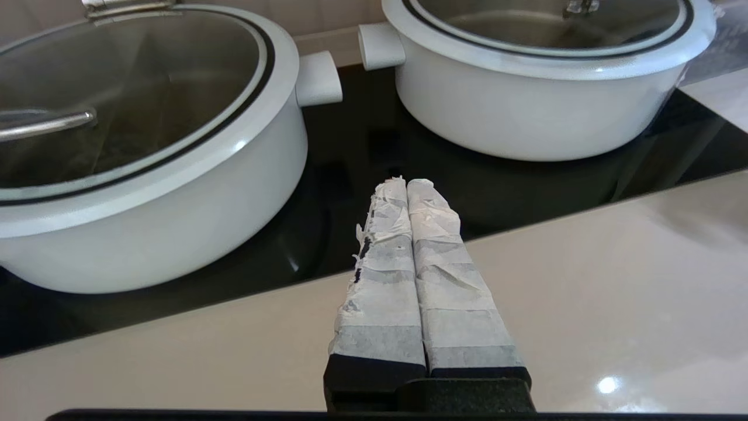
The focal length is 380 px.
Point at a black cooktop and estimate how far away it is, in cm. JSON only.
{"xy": [372, 145], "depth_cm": 44.0}
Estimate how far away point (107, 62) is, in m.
0.393
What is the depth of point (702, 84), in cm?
49.5
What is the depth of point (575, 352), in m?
0.279
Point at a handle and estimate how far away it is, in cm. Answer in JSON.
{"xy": [383, 51], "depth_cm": 39.1}
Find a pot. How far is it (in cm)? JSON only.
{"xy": [536, 79], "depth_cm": 33.1}
